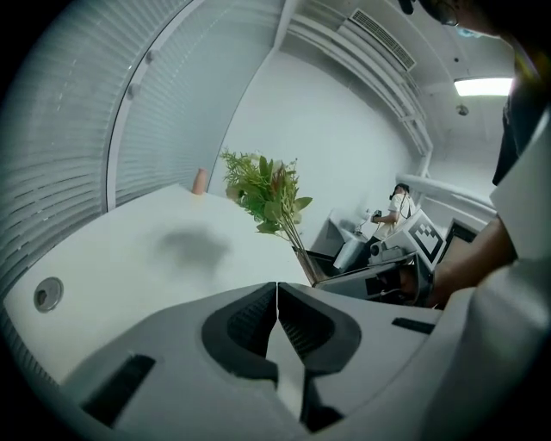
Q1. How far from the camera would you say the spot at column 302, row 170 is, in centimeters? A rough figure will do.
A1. 157 centimeters.

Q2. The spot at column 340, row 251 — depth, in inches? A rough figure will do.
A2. 62 inches.

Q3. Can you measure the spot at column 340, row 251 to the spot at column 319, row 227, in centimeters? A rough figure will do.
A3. 52 centimeters.

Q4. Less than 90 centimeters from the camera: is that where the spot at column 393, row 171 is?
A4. No.

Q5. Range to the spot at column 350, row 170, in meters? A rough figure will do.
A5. 1.70 meters.

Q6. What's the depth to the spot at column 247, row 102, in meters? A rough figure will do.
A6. 1.11 meters.

